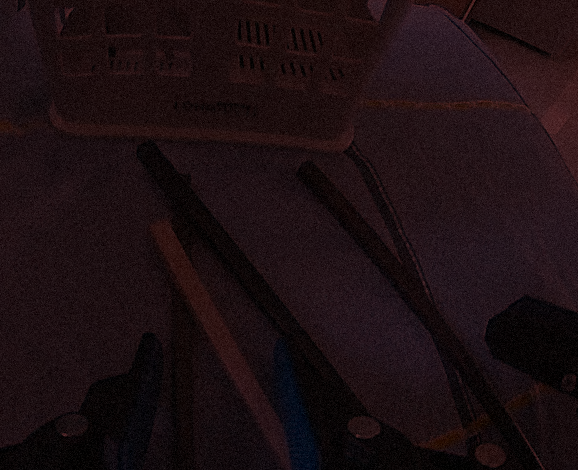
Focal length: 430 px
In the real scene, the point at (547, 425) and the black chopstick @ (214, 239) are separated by 158 millimetres, point to point.
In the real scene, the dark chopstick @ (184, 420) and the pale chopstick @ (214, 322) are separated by 32 millimetres, point to point.
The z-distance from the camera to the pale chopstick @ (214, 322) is 129 millimetres.
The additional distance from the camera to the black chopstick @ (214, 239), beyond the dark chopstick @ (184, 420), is 36 millimetres.
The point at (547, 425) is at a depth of 144 millimetres.
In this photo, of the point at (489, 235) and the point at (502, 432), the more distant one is the point at (489, 235).
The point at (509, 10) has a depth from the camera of 1376 millimetres.
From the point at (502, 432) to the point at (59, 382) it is 159 millimetres.
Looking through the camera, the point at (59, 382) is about 108 millimetres away.
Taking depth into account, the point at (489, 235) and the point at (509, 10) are 1686 millimetres apart.
